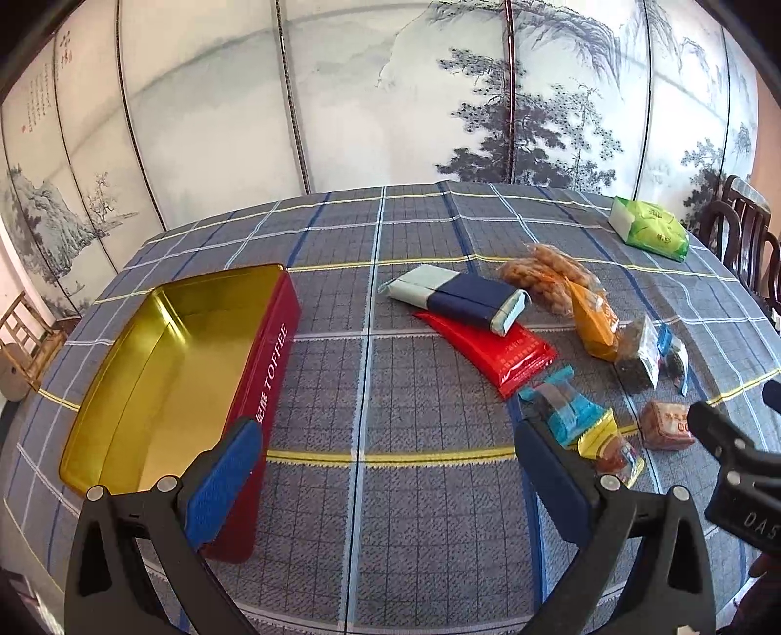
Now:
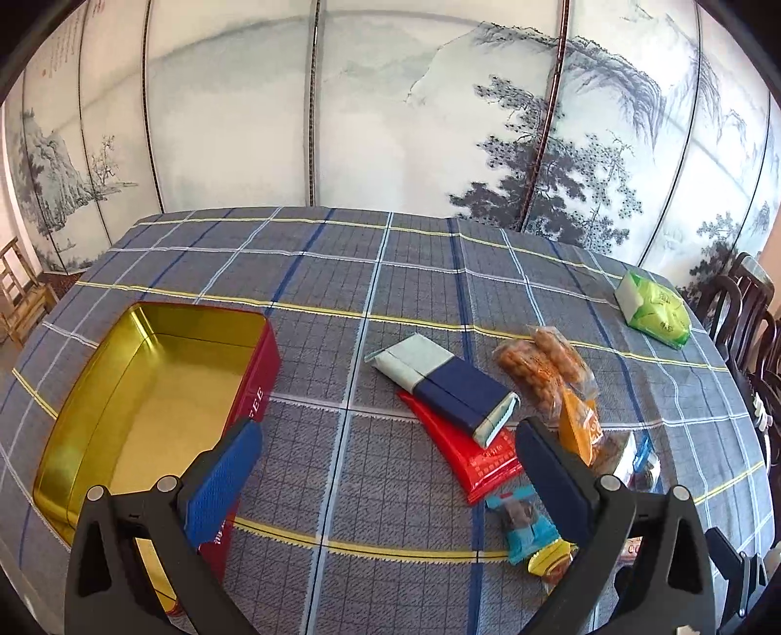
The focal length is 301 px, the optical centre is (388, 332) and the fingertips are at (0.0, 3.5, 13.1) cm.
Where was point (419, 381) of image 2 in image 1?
[430, 294]
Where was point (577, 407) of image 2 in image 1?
[586, 295]
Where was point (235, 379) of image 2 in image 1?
[257, 322]
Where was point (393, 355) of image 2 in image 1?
[403, 281]
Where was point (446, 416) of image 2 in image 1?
[461, 317]
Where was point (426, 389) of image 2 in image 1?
[438, 299]
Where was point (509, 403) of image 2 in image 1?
[519, 296]
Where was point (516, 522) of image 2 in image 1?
[554, 404]
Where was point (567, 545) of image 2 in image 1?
[613, 426]
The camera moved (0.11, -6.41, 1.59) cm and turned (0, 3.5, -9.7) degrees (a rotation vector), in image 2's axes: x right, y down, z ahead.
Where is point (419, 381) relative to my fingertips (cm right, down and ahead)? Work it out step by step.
In image 1: (430, 294)
Lens distortion: small
Corrected for the turn = (430, 294) rotated by (0, -3.5, 9.7) degrees = (417, 300)
Shift in y = 300 - 381 = -81 px
Pixels from centre = 300 - 332 = -32 px
Depth = (focal length * move down - pixels from centre * move ahead) / shift = (301 * (-6.41) - (-32) * 1.59) / (-81) = (-1929.41 - (-50.88)) / (-81) = -1878.53 / (-81) = 23.2 cm
Right of the camera = (x - centre x) * depth / focal length = (419 - 388) * 23.2 / 301 = 2.4 cm
Down from the camera = (y - centre y) * depth / focal length = (381 - 332) * 23.2 / 301 = 3.8 cm
From the fingertips = (right, down, depth) - fingertips = (2.4, 3.8, 23.2) - (0.0, 3.5, 13.1) = (2.4, 0.3, 10.1) cm
If I closed now, would that point be between the fingertips? no
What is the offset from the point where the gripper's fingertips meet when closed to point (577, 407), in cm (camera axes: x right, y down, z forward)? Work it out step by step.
In image 1: (586, 295)
Lens distortion: too large to triangulate
Depth by eye ~ 20.3 cm
Right of the camera ~ 15.2 cm
Down from the camera ~ 6.0 cm
From the fingertips = (right, down, depth) - fingertips = (15.2, 6.0, 20.3) - (0.0, 3.5, 13.1) = (15.2, 2.5, 7.2) cm
If I closed now, would that point be between the fingertips? no
